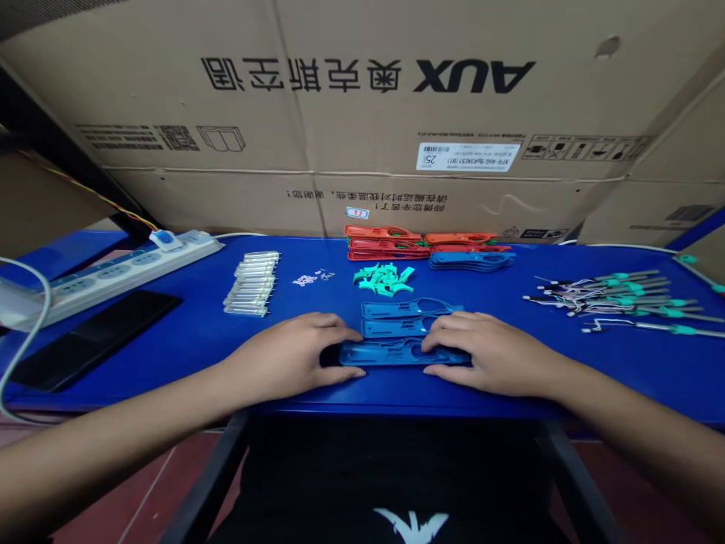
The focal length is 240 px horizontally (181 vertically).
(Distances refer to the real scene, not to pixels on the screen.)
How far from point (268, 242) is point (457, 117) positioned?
0.420 m

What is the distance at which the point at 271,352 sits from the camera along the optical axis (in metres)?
0.218

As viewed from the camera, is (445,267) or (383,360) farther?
(445,267)

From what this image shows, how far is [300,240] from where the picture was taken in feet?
1.702

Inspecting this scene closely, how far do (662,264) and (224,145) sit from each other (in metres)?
0.824

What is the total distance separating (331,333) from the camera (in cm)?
25.1

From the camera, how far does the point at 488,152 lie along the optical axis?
0.345m

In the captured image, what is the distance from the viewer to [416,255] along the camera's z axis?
450 mm

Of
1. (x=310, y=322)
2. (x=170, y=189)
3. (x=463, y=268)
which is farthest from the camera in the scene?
(x=170, y=189)

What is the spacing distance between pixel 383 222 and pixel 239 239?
30.0 centimetres

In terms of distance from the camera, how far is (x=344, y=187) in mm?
422

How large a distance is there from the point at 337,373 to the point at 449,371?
0.389 feet

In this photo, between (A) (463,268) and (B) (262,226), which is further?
(B) (262,226)

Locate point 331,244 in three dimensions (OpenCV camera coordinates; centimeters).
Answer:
(-6.3, -7.6, 50.9)

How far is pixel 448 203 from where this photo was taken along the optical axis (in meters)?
0.430

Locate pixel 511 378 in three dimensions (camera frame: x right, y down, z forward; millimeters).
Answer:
(133, 126, 207)

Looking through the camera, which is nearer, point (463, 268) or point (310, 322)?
point (310, 322)

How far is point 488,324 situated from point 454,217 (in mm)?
303

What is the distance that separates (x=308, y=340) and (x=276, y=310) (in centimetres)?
15.4

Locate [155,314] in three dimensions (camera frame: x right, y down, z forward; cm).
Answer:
(-28.8, 7.8, 36.2)

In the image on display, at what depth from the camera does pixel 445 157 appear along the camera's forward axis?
0.356m

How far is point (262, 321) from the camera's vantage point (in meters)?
0.348

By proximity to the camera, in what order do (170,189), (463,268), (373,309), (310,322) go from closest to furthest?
(310,322) → (373,309) → (463,268) → (170,189)
